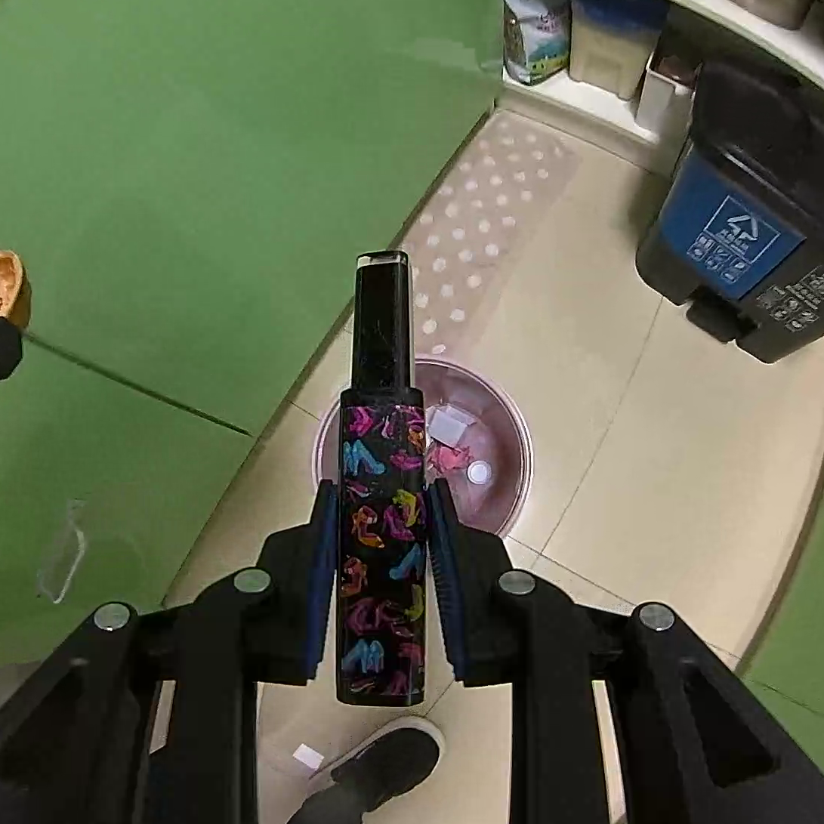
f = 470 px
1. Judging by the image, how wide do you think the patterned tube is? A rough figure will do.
Best guess: 2 cm.
